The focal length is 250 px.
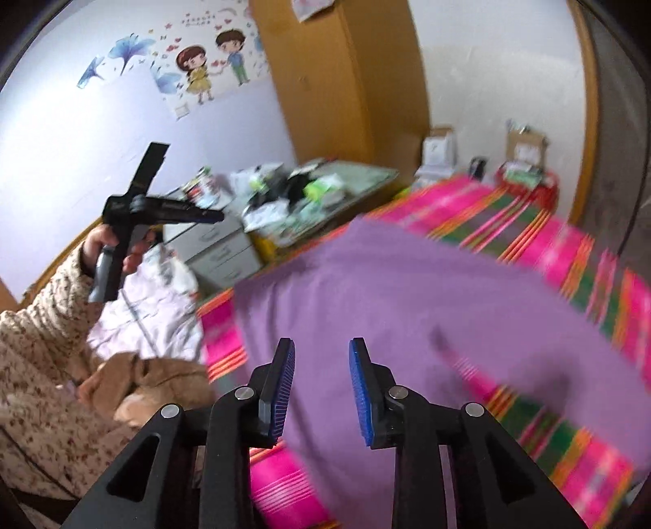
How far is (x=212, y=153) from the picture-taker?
4.544 feet

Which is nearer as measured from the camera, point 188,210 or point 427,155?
point 188,210

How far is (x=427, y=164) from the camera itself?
1306mm

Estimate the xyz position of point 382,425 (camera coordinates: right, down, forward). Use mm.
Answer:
(19, 48, 70)

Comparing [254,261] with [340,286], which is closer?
[340,286]

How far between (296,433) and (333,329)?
148 mm

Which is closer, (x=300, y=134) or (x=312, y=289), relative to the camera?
(x=312, y=289)

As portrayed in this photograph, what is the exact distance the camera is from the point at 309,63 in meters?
0.975

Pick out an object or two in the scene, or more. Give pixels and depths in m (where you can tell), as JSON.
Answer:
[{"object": "patterned sleeve", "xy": [45, 318]}, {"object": "garment", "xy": [407, 309], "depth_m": 0.327}, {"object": "brown cloth", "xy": [155, 387], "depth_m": 0.567}]

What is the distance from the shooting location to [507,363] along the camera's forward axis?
9.31 inches

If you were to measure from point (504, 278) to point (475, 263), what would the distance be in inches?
2.20

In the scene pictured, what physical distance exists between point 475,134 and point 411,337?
1386 millimetres

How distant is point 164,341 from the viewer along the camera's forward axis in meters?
0.737

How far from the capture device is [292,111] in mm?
1394

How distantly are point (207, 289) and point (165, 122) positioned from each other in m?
1.105

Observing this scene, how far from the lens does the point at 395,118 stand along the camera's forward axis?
3.569ft

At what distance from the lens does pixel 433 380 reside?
0.807 ft

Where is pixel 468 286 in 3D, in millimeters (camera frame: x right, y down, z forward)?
(212, 11, 328)
